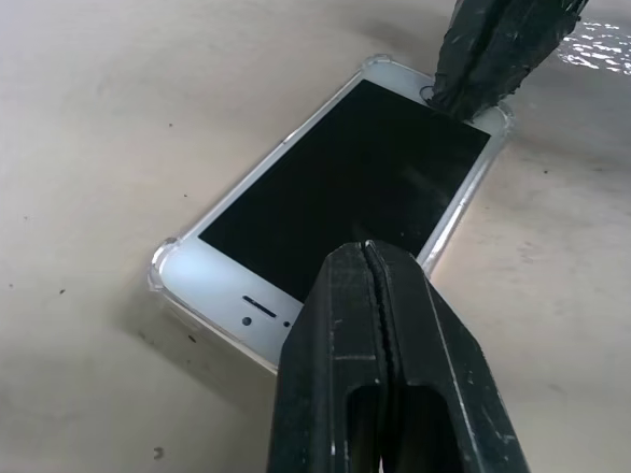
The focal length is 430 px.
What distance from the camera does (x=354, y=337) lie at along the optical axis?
0.063 meters

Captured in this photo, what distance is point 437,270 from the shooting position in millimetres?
112

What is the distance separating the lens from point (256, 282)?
0.105m

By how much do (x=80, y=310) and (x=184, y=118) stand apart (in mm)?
70

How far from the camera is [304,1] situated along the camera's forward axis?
0.608 feet

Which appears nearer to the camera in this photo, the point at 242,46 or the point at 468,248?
the point at 468,248

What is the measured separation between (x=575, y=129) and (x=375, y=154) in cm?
7.4

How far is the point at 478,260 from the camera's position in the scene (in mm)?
113

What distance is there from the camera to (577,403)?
3.53 inches

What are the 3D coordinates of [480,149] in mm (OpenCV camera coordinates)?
(54, -28, 137)

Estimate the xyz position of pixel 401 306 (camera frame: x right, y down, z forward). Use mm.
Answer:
(14, 11, 67)

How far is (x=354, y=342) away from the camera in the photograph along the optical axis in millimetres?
62

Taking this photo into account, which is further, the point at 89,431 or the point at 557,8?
the point at 557,8

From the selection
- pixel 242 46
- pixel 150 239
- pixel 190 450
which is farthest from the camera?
pixel 242 46

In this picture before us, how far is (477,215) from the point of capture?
0.401 ft

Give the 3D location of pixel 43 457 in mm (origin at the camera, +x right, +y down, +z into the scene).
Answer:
(-53, 44, 83)

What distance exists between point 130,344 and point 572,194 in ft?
0.427

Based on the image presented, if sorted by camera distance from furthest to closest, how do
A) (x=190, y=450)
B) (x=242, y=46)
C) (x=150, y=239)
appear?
(x=242, y=46) > (x=150, y=239) > (x=190, y=450)

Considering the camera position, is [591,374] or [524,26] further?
[524,26]

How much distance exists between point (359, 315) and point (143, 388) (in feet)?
0.178

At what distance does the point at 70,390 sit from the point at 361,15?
0.172m

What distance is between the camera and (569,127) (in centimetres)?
14.6
